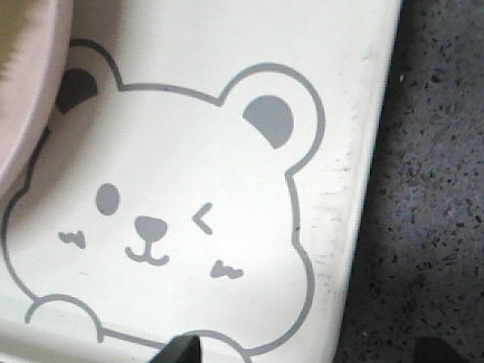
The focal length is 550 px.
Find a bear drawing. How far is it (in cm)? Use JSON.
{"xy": [165, 228], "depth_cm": 18.1}
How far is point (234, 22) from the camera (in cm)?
17.3
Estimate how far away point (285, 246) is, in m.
0.170
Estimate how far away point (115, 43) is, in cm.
18.2
